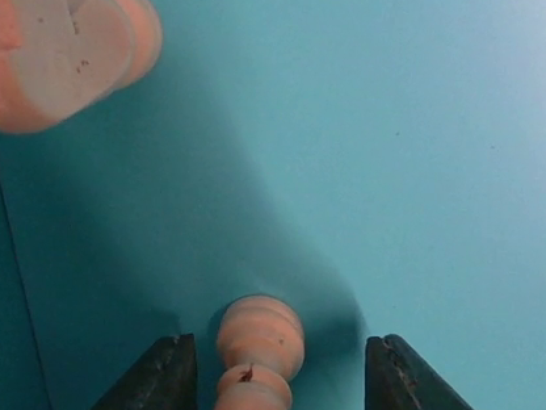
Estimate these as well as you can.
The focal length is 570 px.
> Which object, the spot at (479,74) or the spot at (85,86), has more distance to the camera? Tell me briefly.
The spot at (479,74) lies farther out.
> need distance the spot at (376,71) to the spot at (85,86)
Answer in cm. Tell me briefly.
Roughly 4.6cm.
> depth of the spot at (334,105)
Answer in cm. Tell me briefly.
9.2cm or so.
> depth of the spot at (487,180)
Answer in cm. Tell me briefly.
Close to 9.5cm.
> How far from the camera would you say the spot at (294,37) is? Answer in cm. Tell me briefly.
It's 8.8cm away.
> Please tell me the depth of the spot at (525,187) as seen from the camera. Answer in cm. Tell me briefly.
It's about 9.5cm away.
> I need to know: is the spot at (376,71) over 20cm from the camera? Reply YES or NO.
NO.
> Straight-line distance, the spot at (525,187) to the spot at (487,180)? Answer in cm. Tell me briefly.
My estimate is 0.6cm.
